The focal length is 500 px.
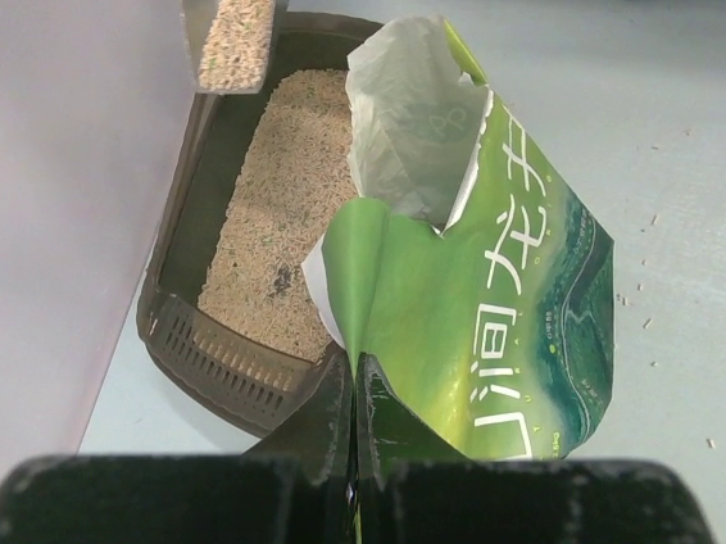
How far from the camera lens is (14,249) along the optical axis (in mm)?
493

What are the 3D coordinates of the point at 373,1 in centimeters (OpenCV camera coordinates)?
(1.1, -27.4, 51.5)

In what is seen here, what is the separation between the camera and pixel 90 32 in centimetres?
49.3

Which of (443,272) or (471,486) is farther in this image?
(443,272)

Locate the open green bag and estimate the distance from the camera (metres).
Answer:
(498, 298), 0.199 metres

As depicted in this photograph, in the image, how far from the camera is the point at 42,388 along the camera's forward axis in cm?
56.0

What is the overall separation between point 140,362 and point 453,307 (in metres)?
0.513

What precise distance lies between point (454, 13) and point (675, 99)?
0.208 m

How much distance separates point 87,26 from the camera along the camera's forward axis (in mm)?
489

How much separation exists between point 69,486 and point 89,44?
1.895 ft

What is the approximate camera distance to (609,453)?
0.358 meters

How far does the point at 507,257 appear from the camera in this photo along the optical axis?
0.204 m

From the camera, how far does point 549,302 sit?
0.239 meters

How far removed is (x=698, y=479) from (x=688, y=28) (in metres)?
0.327

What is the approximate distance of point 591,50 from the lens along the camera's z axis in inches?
16.15

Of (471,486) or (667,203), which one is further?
(667,203)

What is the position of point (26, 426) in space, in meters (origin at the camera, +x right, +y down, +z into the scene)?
(-0.383, 0.176, 0.557)

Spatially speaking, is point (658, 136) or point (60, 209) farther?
point (60, 209)
